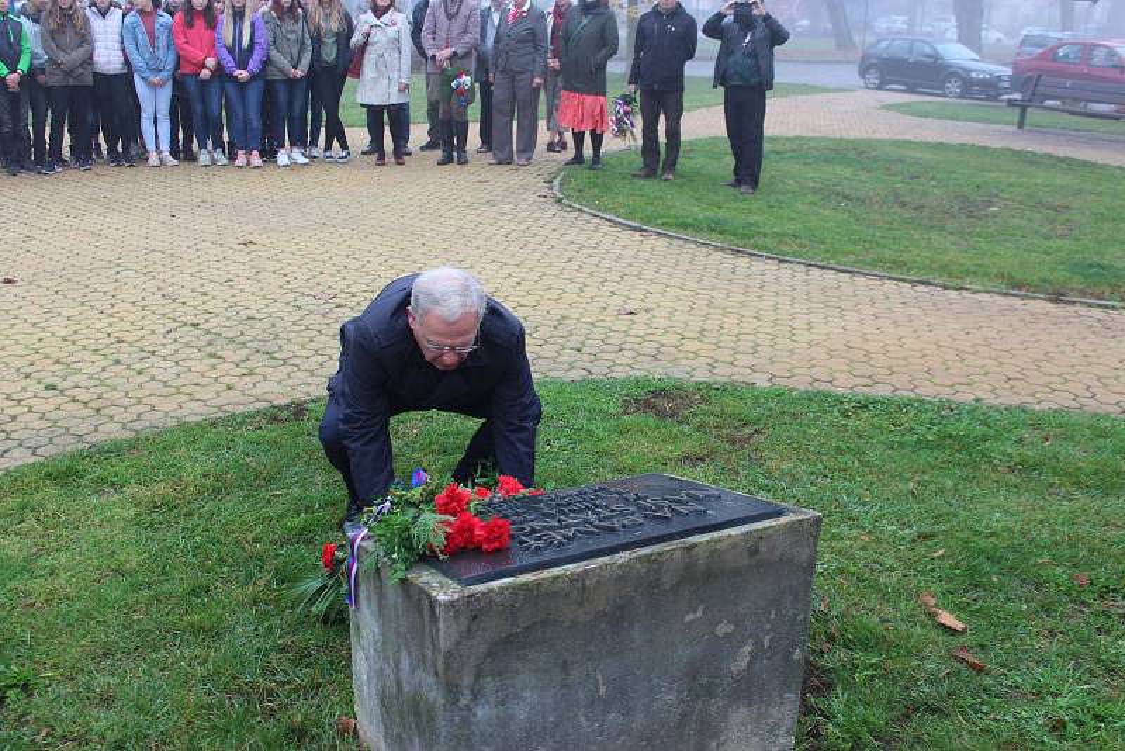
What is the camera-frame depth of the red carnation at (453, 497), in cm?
310.7
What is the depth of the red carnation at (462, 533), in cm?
297.1
